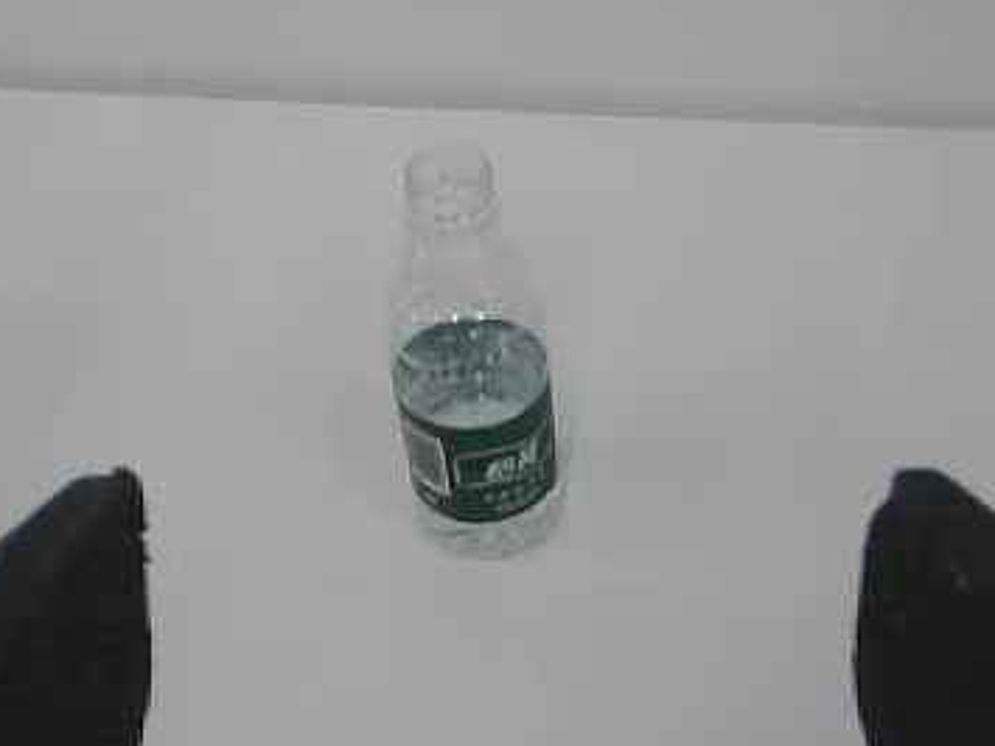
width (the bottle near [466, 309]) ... 5 centimetres.
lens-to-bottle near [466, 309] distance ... 48 centimetres.
